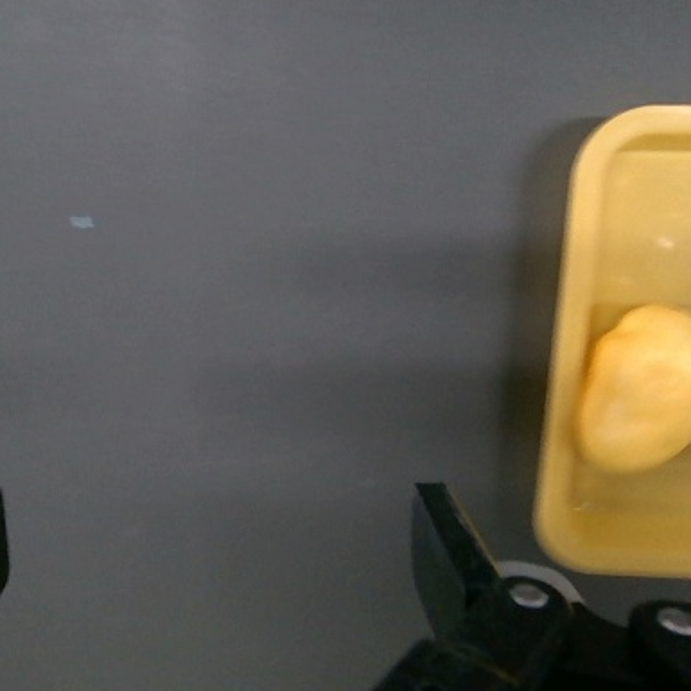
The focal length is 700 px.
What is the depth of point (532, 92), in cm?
37.1
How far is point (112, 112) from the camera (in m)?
0.389
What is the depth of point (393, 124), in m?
0.380
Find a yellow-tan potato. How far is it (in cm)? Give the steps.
Pixel: (657, 368)
Edges: (630, 471), (676, 308)
Size in pixels = √((676 - 630)² + (471 - 308)²) = 169 px
Real size ≈ 8.6 cm
Depth = focal length × real size / size in pixels = 700 × 8.6 / 169 = 35.6 cm
